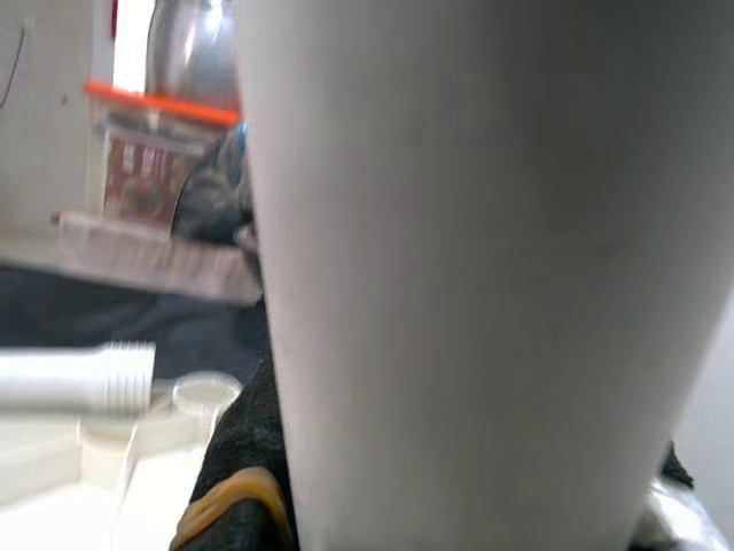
Query: Pixel (430,526) — depth (cm)?
Result: 6.4
Query: I'd like the distance from the camera to pixel (690,367). In cm, please.
Result: 6.0
Query: Which lies at a shorter distance from the camera: pixel (268,41) or pixel (78,225)?
Result: pixel (268,41)
Query: Of pixel (332,454) and pixel (80,36), which lies nearer to the camera?
Result: pixel (332,454)
Query: I want to know how far pixel (690,367) is from pixel (80,36). In cm, please.
Result: 109.5
Query: If I'm looking through this camera, how far away is pixel (420,436) (cm)?
Result: 5.9
Query: Please estimate how far pixel (430,526) lies from pixel (420,436). In cm, please.
Result: 1.5
